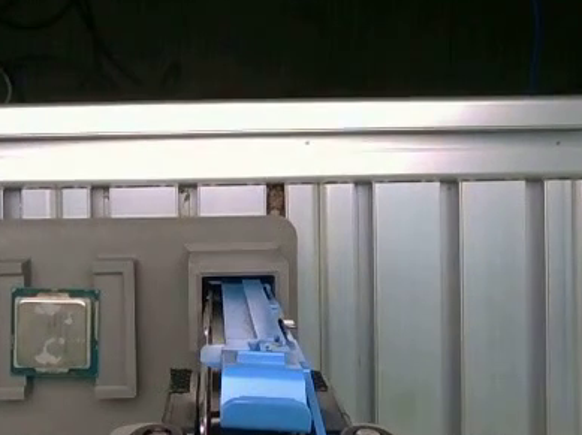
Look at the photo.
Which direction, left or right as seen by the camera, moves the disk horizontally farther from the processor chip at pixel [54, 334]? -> right
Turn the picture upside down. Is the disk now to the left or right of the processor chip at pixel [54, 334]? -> left
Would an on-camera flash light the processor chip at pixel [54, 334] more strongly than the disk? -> no
